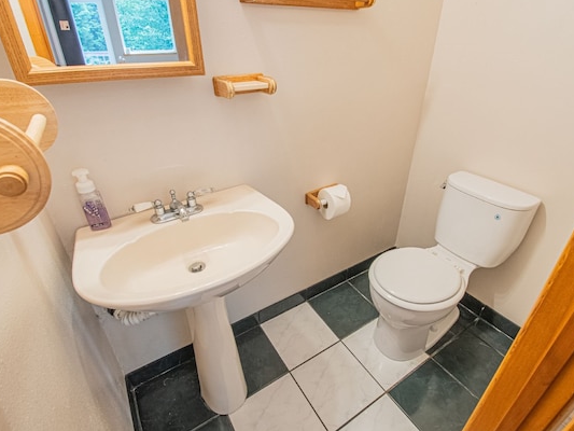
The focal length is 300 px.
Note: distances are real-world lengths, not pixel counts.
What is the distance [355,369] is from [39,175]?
56.3 inches

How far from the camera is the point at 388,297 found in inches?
47.9

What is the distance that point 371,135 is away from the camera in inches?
58.7

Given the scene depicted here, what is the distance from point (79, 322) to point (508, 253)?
165cm

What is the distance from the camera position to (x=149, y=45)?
2.78 feet

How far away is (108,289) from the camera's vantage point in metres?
0.74

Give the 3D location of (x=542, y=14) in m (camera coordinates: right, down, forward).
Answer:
(0.95, -0.75, 1.08)

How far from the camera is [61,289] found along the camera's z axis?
0.86 meters

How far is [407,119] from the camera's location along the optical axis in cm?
158

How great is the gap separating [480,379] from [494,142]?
107cm

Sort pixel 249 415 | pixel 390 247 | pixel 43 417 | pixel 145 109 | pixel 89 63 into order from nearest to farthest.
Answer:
pixel 43 417 < pixel 89 63 < pixel 145 109 < pixel 249 415 < pixel 390 247

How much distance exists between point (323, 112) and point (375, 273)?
737 mm

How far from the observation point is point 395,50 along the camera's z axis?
4.41 feet

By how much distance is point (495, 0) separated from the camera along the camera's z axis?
1194 millimetres

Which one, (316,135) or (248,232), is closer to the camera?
(248,232)

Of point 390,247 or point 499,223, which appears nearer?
point 499,223

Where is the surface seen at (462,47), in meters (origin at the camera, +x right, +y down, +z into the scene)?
(0.81, -0.77, 1.35)

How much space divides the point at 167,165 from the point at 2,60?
0.45 m

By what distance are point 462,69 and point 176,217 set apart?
4.65 ft

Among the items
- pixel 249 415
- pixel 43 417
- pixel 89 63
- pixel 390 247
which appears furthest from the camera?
pixel 390 247

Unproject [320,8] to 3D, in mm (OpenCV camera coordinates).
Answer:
(122, -748, 1076)

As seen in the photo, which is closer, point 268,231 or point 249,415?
point 268,231

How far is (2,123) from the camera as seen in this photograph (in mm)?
317
